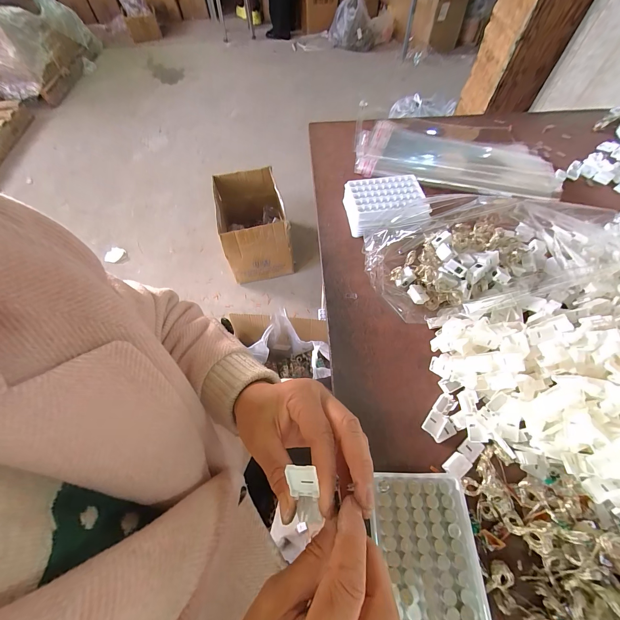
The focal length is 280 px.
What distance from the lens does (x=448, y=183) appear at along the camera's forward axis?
1.740ft

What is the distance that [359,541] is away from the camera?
156mm

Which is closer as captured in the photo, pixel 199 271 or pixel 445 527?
pixel 445 527

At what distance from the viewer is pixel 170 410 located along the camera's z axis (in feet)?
0.76

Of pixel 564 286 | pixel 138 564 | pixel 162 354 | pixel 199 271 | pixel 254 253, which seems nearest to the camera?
pixel 138 564

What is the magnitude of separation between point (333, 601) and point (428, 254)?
0.39 metres

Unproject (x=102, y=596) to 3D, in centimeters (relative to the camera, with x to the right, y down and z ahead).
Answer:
(-10.3, 14.1, 13.8)

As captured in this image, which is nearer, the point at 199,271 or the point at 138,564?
the point at 138,564

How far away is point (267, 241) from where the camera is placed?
1124 mm

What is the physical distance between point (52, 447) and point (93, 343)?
7.6 centimetres

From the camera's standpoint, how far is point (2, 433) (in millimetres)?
134

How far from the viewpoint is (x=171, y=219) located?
157.0 cm

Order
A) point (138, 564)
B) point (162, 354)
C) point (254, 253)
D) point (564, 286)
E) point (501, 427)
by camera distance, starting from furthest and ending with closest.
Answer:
point (254, 253)
point (564, 286)
point (501, 427)
point (162, 354)
point (138, 564)

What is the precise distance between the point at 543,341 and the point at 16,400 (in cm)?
45.7

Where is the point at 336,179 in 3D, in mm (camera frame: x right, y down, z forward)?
(53, -261, 559)

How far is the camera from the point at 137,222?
1.63 m

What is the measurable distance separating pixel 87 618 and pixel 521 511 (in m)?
0.36

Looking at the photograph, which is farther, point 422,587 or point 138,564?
point 422,587

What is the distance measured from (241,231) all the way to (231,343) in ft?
2.74

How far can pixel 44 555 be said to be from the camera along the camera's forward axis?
0.481 ft

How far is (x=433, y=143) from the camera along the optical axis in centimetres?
59.3

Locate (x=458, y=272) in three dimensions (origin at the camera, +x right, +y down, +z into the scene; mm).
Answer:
(197, -50, 370)

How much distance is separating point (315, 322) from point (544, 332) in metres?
0.61
